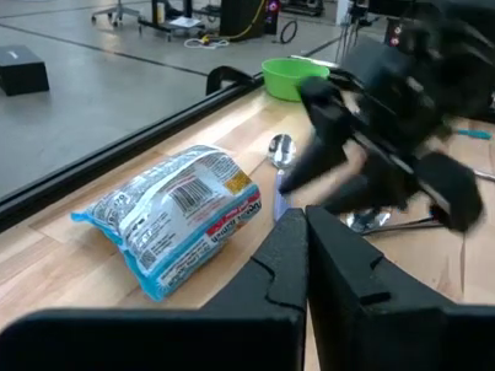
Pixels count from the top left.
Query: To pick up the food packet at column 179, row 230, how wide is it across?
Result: 11.6 cm
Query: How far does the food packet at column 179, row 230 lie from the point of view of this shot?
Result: 29.2 cm
